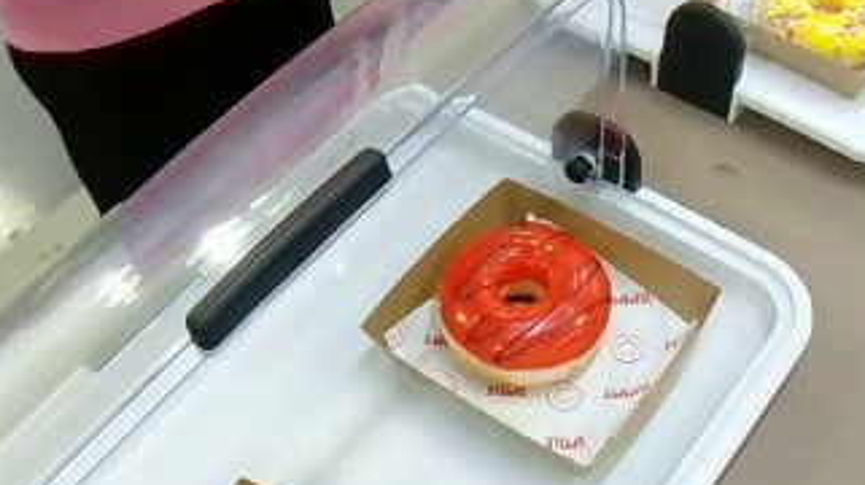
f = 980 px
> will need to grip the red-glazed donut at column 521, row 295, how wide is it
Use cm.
About 8.9 cm
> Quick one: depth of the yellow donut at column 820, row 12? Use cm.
About 60.4 cm
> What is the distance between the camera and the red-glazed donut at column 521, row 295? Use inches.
About 20.2 in
